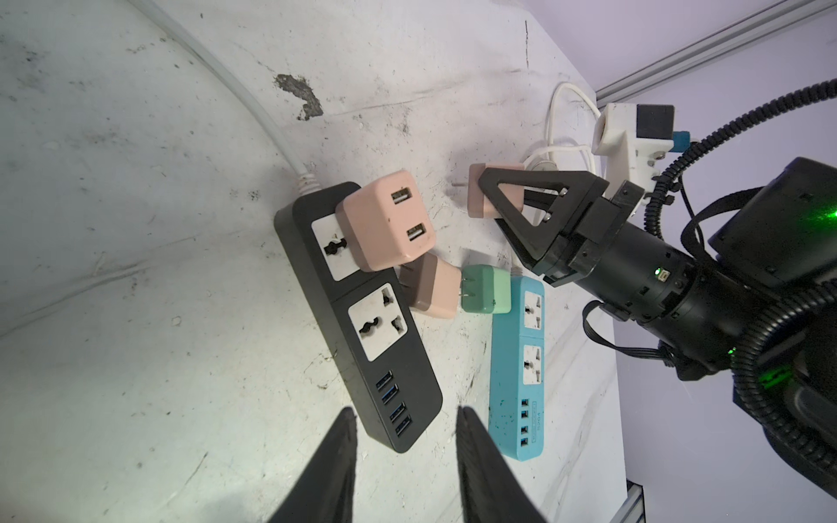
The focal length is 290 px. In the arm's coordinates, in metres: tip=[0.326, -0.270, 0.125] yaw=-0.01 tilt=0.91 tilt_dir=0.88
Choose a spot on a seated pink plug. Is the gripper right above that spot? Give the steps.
Seated pink plug: pixel (387, 221)
Where the gripper would land: (293, 378)
Error right in the picture ≈ 0.013 m
Error up in the picture ≈ 0.075 m
Picture right, in the arm's axes = (cos(yaw), sin(yaw)) = (cos(-0.01), sin(-0.01)) = (1.000, -0.010)
Picture up, in the arm's axes = (-sin(yaw), cos(yaw)) = (0.010, 1.000)
Move = error right * picture right + error up * picture up = 0.013 * (1.000, -0.010) + 0.075 * (0.010, 1.000) = (0.014, 0.075) m
Target = tip + move = (0.326, -0.270) + (0.014, 0.075) = (0.340, -0.195) m
Distance to move = sqrt(0.014^2 + 0.075^2) = 0.076 m
Lined up (within 0.02 m)? 0.076 >= 0.02, so no
